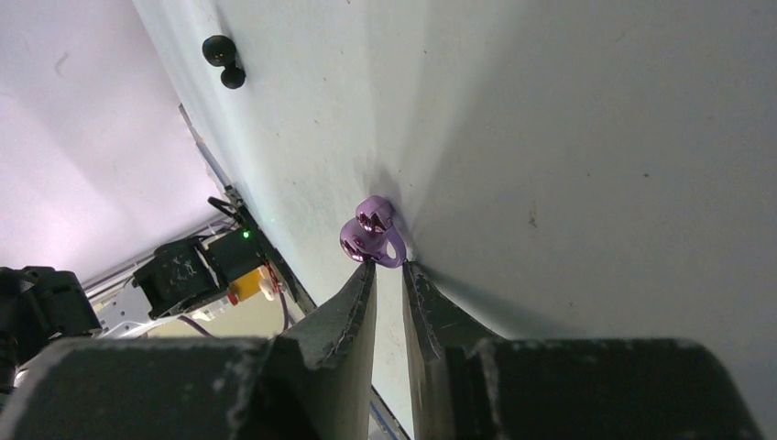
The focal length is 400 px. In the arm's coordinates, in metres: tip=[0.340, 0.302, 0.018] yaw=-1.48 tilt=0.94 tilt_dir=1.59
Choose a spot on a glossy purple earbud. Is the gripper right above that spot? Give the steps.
Glossy purple earbud: pixel (369, 234)
Where the gripper would land: (404, 258)
Offset right in the picture: about -0.010 m
Offset up in the picture: about 0.011 m
Picture right, in the arm's axes = (cos(yaw), sin(yaw)) = (cos(-1.48), sin(-1.48)) = (0.091, -0.996)
Picture up, in the arm's axes = (-sin(yaw), cos(yaw)) = (0.996, 0.091)
Move = offset right * picture right + offset up * picture up = -0.010 * (0.091, -0.996) + 0.011 * (0.996, 0.091) = (0.010, 0.011) m
Target = tip + move = (0.340, 0.302) + (0.010, 0.011) = (0.350, 0.313) m
Length of the move = sqrt(0.010^2 + 0.011^2) = 0.015 m
Lined up (within 0.02 m)? 0.015 < 0.02, so yes
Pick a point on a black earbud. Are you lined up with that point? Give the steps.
Black earbud: pixel (224, 60)
Where the gripper would land: (404, 258)
Offset right in the picture: about -0.138 m
Offset up in the picture: about 0.031 m
Picture right, in the arm's axes = (cos(yaw), sin(yaw)) = (cos(-1.48), sin(-1.48)) = (0.091, -0.996)
Picture up, in the arm's axes = (-sin(yaw), cos(yaw)) = (0.996, 0.091)
Move = offset right * picture right + offset up * picture up = -0.138 * (0.091, -0.996) + 0.031 * (0.996, 0.091) = (0.018, 0.140) m
Target = tip + move = (0.340, 0.302) + (0.018, 0.140) = (0.358, 0.442) m
Length of the move = sqrt(0.018^2 + 0.140^2) = 0.141 m
Lined up (within 0.02 m)? 0.141 >= 0.02, so no
